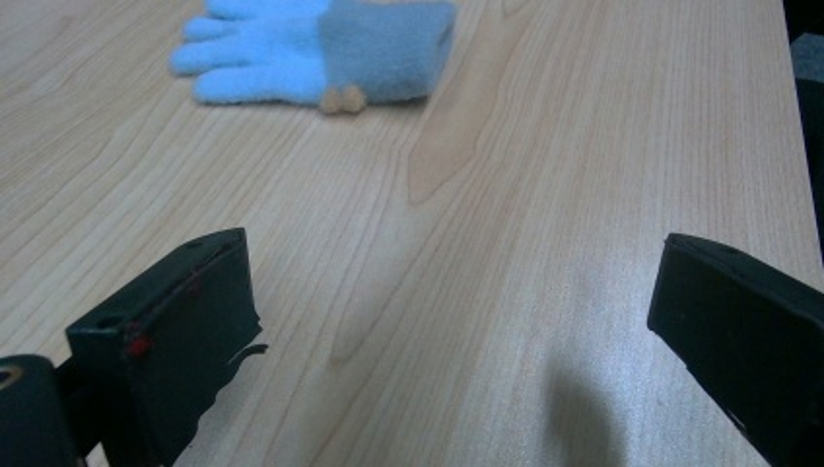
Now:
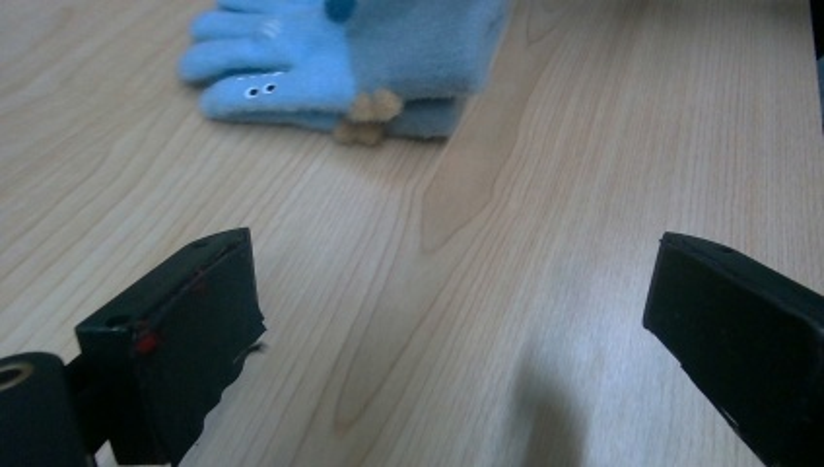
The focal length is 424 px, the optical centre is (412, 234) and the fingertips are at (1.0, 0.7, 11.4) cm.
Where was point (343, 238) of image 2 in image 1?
[334, 197]
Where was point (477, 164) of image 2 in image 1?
[459, 125]
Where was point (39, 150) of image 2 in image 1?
[45, 141]
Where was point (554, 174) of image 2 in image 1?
[534, 128]
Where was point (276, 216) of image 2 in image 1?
[270, 183]
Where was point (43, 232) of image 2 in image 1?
[51, 211]
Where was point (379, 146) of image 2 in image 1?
[366, 113]
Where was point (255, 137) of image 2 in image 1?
[248, 114]
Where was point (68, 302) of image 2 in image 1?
[76, 270]
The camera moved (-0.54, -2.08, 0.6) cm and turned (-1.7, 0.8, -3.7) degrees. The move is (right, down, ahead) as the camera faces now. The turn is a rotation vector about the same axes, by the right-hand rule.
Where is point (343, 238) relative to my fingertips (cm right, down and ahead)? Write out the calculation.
Match in image 1: (334, 197)
Lens distortion: small
With the camera's turn undone = (334, 197) rotated by (1.7, -0.8, 3.7) degrees = (331, 179)
Shift in y = 179 − 238 = -59 px
Pixels from centre = 179 − 234 = -55 px
Depth = (focal length × move down − pixels from centre × move ahead) ÷ shift = (424 × (-2.08) − (-55) × 0.6) ÷ (-59) = (-881.92 − (-33)) ÷ (-59) = -848.92 ÷ (-59) = 14.4 cm
Right of the camera = (x − centre x) × depth ÷ focal length = (343 − 412) × 14.4 ÷ 424 = -2.3 cm
Down from the camera = (y − centre y) × depth ÷ focal length = (238 − 234) × 14.4 ÷ 424 = 0.1 cm
Offset = (right, down, depth) − fingertips = (-2.3, 0.1, 14.4) − (1.0, 0.7, 11.4) = (-3.3, -0.6, 3.0) cm
If I closed now, would that point be between the fingertips? no
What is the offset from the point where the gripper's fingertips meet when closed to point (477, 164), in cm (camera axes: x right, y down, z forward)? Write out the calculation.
Match in image 1: (459, 125)
Lens distortion: small
With the camera's turn undone = (459, 125) rotated by (1.7, -0.8, 3.7) degrees = (461, 115)
Shift in y = 115 − 164 = -49 px
Pixels from centre = 115 − 234 = -119 px
Depth = (focal length × move down − pixels from centre × move ahead) ÷ shift = (424 × (-2.08) − (-119) × 0.6) ÷ (-49) = (-881.92 − (-71.4)) ÷ (-49) = -810.52 ÷ (-49) = 16.5 cm
Right of the camera = (x − centre x) × depth ÷ focal length = (477 − 412) × 16.5 ÷ 424 = 2.5 cm
Down from the camera = (y − centre y) × depth ÷ focal length = (164 − 234) × 16.5 ÷ 424 = -2.7 cm
Offset = (right, down, depth) − fingertips = (2.5, -2.7, 16.5) − (1.0, 0.7, 11.4) = (1.5, -3.4, 5.1) cm
If I closed now, would that point be between the fingertips? no
